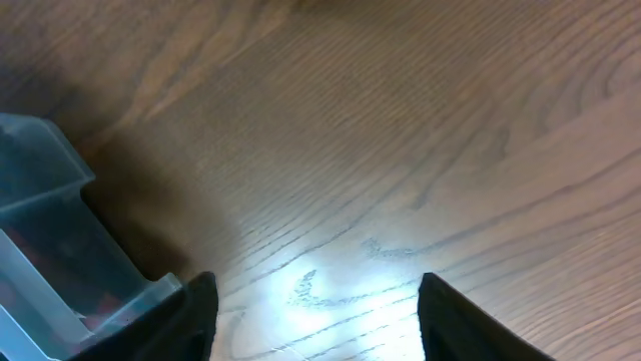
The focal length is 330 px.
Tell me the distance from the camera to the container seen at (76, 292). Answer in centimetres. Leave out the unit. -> 22.3
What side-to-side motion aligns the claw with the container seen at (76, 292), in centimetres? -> left 16.7
